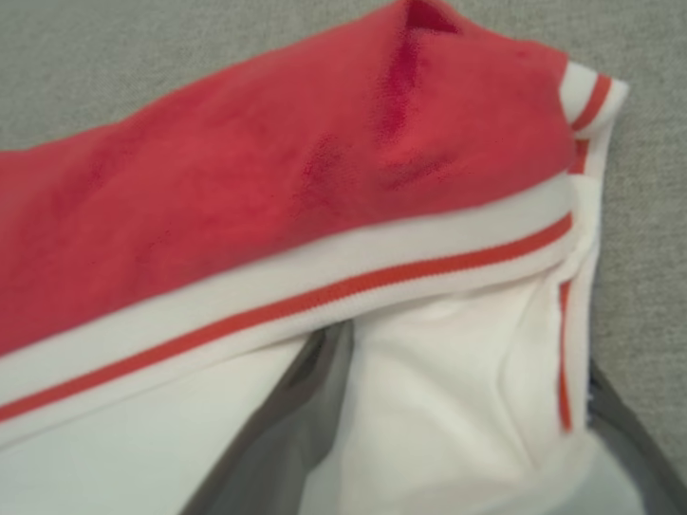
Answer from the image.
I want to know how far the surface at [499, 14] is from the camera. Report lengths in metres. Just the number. 0.133
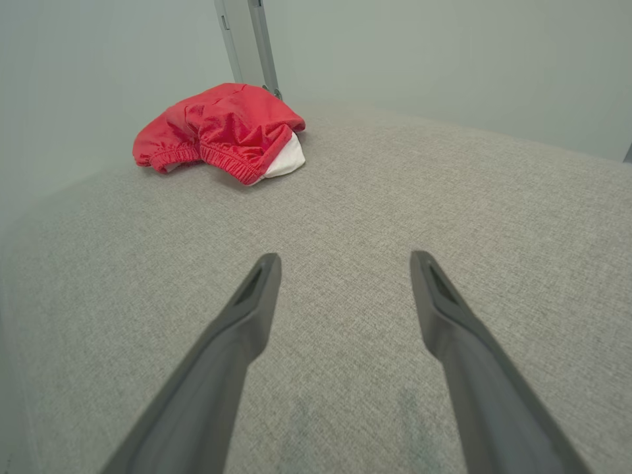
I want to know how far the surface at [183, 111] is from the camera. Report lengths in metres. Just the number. 0.334
